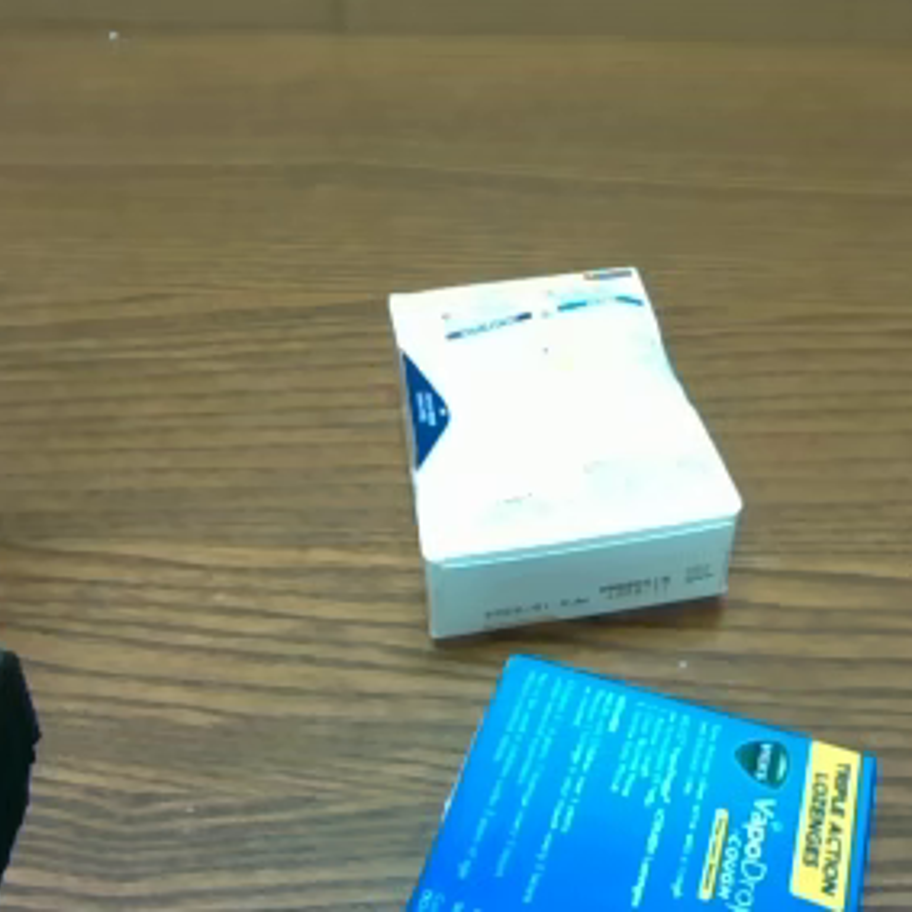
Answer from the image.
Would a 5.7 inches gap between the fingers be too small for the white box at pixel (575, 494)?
no
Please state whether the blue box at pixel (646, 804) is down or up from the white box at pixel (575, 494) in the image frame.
down
